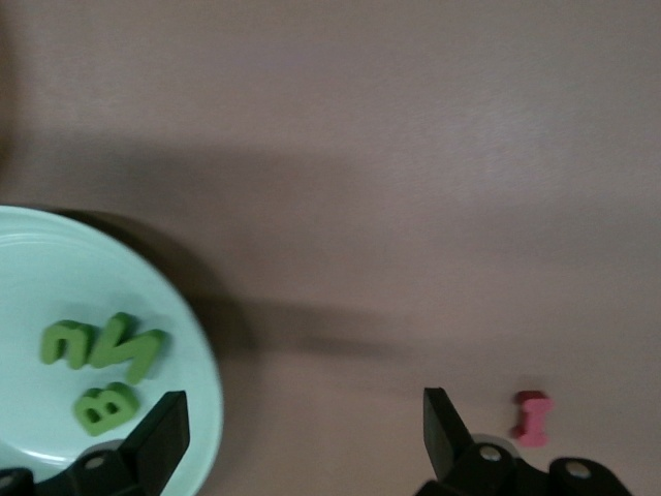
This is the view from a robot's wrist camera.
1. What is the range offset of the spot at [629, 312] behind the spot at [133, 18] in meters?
Around 0.035 metres deeper.
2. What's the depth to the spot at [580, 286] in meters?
About 0.220 metres.
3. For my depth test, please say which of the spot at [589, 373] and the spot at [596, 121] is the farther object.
The spot at [589, 373], by depth.
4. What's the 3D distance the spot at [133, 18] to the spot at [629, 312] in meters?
0.303 metres or so.
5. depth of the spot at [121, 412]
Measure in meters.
0.223 metres.
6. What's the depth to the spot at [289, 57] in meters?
Somewhere near 0.193 metres.
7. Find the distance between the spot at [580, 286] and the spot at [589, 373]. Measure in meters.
Looks like 0.055 metres.
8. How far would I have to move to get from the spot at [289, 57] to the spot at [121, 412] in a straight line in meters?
Around 0.212 metres.
